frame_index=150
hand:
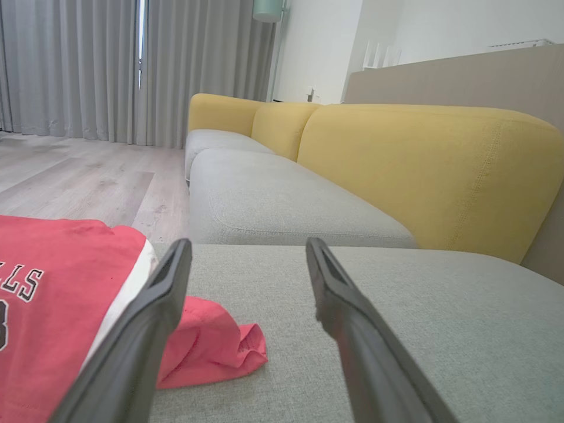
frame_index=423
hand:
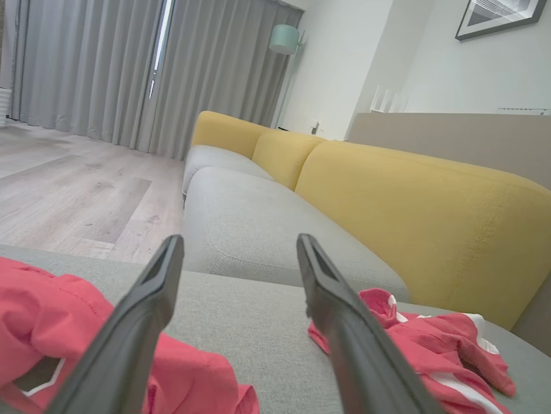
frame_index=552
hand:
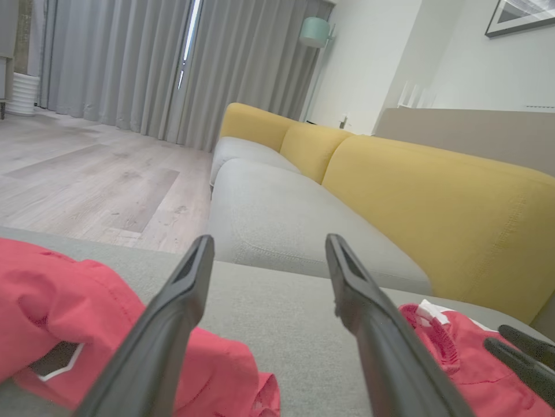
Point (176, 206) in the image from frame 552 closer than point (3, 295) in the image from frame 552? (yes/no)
no
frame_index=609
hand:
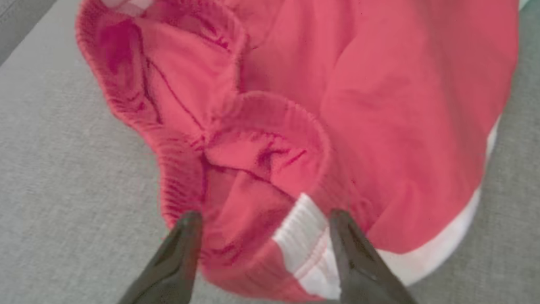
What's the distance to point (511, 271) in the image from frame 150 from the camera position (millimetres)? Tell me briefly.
It's roughly 571 mm from the lens.
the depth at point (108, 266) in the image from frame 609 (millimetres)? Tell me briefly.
That's 140 mm.
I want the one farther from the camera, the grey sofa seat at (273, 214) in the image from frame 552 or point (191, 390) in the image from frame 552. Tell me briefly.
The grey sofa seat at (273, 214) in the image from frame 552 is further.
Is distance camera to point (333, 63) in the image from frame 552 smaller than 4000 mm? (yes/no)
yes
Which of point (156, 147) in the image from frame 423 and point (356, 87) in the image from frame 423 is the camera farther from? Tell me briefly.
Point (156, 147) in the image from frame 423 is farther.
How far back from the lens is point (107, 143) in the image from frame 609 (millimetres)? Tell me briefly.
Maybe 180 mm.
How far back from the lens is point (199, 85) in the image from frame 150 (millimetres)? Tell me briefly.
Somewhere near 3326 mm.
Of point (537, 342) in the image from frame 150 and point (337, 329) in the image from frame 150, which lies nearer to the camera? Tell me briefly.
Point (337, 329) in the image from frame 150, I think.
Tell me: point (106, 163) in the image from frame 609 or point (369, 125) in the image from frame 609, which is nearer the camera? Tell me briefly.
Closer: point (369, 125) in the image from frame 609
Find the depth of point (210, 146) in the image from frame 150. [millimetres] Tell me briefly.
Point (210, 146) in the image from frame 150 sits about 1676 mm away.
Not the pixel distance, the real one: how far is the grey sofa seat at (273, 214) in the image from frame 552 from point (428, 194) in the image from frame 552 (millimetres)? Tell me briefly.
It comes to 517 mm.
